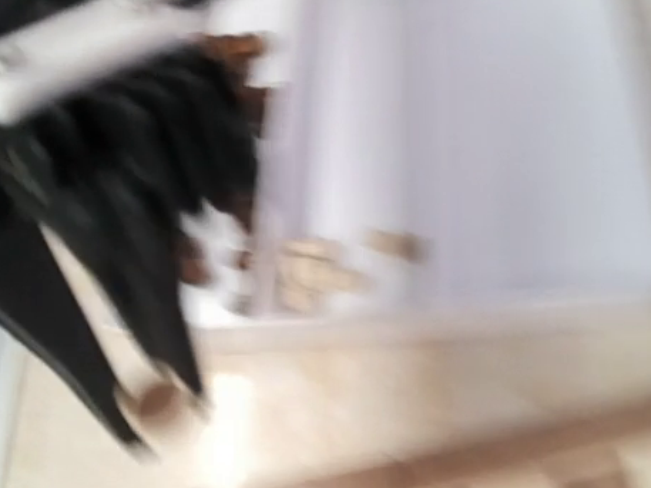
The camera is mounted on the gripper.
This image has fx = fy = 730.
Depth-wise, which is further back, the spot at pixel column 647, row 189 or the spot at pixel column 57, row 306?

the spot at pixel column 647, row 189

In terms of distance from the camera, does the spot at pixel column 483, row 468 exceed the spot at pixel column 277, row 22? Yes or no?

no

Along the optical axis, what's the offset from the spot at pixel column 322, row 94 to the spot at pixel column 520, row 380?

approx. -10.5 centimeters

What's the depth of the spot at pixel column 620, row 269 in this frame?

approx. 32.6 centimeters

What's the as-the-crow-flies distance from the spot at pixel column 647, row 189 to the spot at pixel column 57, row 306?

approx. 28.3 centimeters

